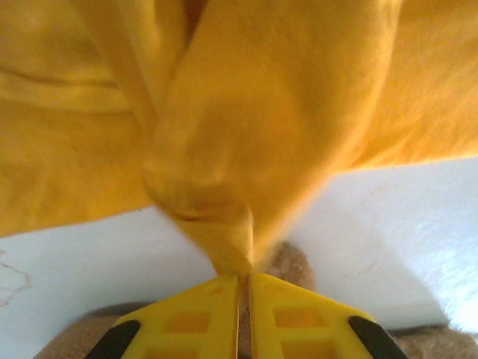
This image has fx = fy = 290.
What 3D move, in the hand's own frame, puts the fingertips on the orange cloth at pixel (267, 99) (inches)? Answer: 0.3 in to the right, 2.1 in up, 1.0 in forward
